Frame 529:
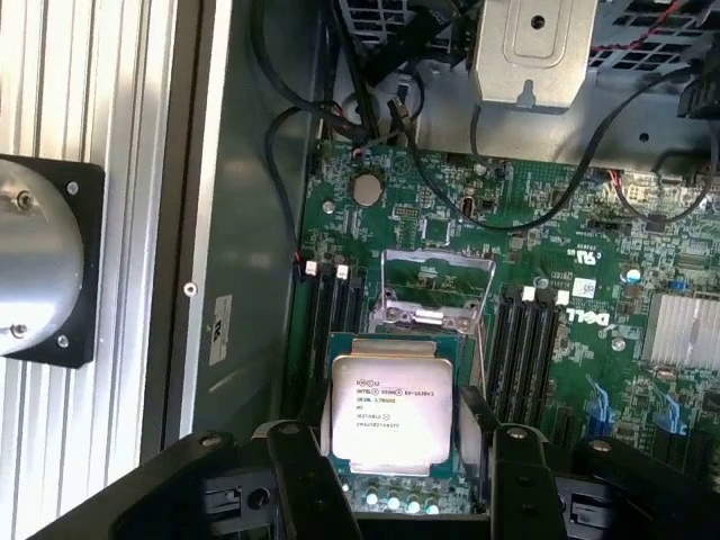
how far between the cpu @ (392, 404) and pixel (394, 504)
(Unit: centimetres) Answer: 19.8 cm
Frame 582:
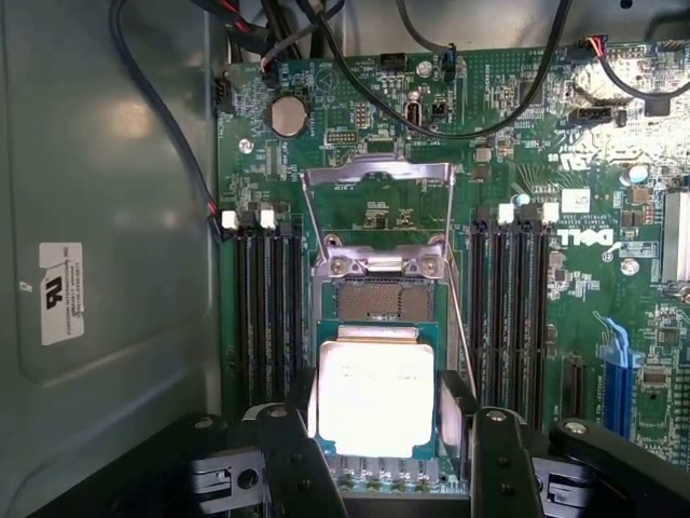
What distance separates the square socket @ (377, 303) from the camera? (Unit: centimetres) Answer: 22.1 cm
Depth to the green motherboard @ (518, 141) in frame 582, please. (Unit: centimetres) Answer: 20.9 cm
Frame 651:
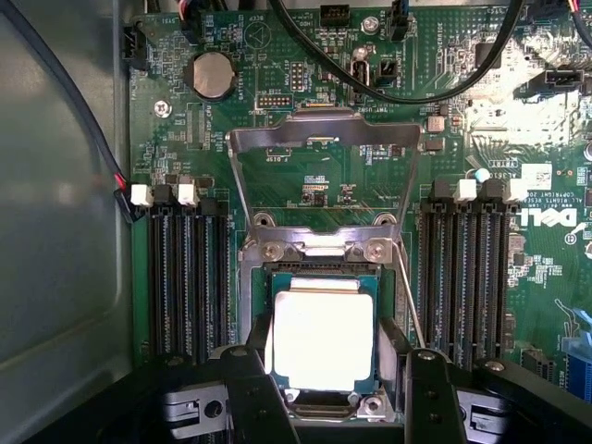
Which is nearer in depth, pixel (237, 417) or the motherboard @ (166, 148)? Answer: Pixel (237, 417)
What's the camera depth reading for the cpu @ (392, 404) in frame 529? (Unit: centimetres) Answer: 14.0 cm
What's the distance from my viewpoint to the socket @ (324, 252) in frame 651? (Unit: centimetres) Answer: 15.9 cm
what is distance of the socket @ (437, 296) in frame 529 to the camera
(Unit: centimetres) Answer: 29.0 cm
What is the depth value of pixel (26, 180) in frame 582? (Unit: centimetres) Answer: 11.6 cm
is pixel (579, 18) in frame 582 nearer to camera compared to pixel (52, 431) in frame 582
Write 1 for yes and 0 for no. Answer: 0
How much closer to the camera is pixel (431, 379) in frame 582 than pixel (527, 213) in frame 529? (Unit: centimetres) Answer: 13.9 cm
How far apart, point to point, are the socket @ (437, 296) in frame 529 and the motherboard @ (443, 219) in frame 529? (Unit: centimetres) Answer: 5.0 cm
